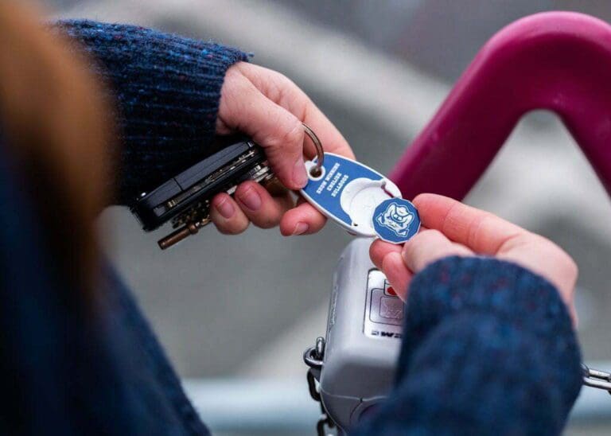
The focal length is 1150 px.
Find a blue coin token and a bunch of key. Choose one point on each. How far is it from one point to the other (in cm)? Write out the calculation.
Blue coin token: at (395, 220), depth ≈ 56.3 cm
Bunch of key: at (321, 189), depth ≈ 60.4 cm
Gap across the image ≈ 3.9 cm
Depth gap = 60.4 - 56.3 = 4.1 cm
Distance = √(gap across the image² + depth gap²) = √(3.9² + 4.1²) = 5.7 cm
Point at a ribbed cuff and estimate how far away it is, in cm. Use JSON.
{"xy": [156, 95], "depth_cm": 58.4}
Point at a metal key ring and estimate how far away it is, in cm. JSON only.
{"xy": [318, 151], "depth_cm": 60.7}
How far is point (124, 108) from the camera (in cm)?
58.3
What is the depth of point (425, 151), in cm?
61.7
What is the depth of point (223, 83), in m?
0.596
